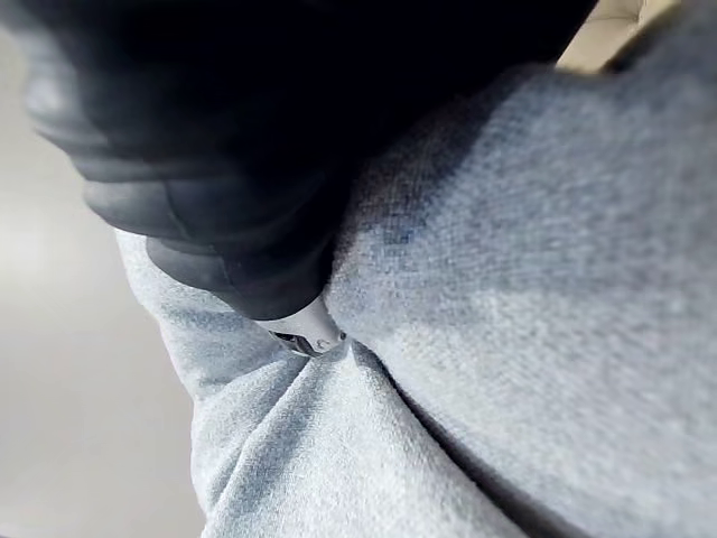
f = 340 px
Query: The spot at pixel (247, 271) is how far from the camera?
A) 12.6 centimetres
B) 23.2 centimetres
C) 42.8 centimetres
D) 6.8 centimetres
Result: D
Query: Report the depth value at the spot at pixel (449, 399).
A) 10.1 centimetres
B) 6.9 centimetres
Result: B
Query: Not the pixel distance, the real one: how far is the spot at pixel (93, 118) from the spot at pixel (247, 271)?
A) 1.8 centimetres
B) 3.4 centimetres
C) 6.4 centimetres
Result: B
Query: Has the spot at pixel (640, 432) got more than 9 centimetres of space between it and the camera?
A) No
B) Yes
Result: A
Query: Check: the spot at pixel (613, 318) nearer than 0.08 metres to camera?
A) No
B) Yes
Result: B
